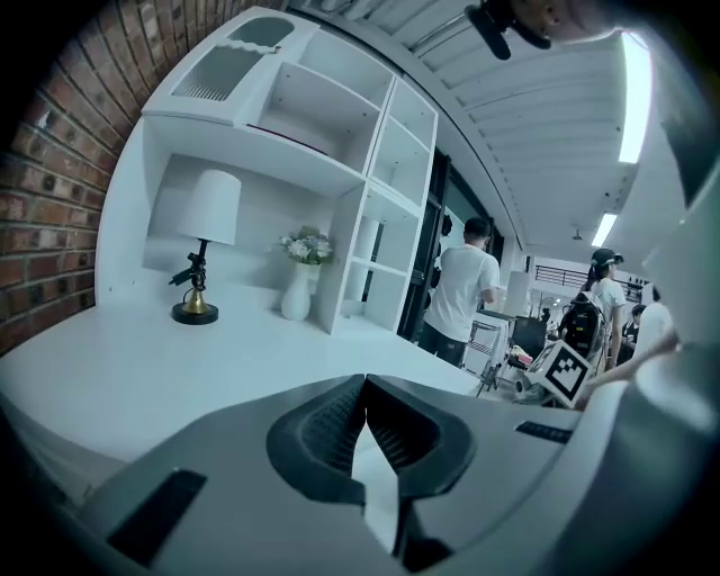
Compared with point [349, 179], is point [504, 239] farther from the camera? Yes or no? Yes
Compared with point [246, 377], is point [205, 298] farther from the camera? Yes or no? Yes
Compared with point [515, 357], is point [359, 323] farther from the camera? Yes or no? No
